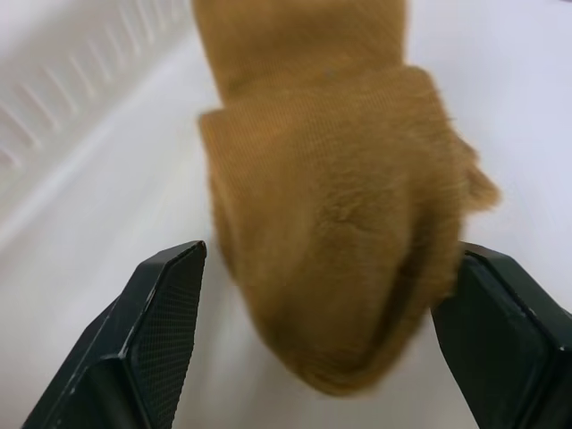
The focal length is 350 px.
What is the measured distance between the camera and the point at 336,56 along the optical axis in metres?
0.097

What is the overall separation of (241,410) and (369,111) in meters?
0.080

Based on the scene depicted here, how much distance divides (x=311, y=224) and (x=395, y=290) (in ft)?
0.078

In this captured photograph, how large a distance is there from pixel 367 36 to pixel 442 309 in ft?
0.241

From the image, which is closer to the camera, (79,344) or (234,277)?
(79,344)

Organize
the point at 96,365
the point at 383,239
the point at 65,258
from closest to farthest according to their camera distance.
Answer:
the point at 96,365 → the point at 383,239 → the point at 65,258

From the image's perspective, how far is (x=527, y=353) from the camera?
0.060 metres

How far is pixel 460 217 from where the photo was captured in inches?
3.11

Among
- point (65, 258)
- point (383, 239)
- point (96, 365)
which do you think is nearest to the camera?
point (96, 365)

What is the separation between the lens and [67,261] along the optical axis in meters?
0.109

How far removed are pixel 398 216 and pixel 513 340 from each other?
31mm

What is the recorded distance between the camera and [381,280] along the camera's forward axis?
3.01 inches

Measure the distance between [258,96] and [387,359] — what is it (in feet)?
0.246

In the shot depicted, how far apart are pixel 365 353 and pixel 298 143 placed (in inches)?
2.02

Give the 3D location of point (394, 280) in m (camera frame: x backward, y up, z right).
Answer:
(-0.078, -0.015, 0.025)

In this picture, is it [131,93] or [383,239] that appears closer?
[383,239]

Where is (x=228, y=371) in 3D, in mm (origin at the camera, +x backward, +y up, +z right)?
(-93, -42, -14)

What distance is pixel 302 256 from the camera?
80 millimetres

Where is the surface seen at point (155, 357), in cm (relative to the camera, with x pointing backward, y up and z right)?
(-6.6, -2.7, -2.4)

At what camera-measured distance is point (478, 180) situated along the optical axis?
104 millimetres

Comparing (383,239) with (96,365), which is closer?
(96,365)

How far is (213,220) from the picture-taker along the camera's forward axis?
0.096 meters

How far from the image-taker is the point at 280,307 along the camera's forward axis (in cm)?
8.2
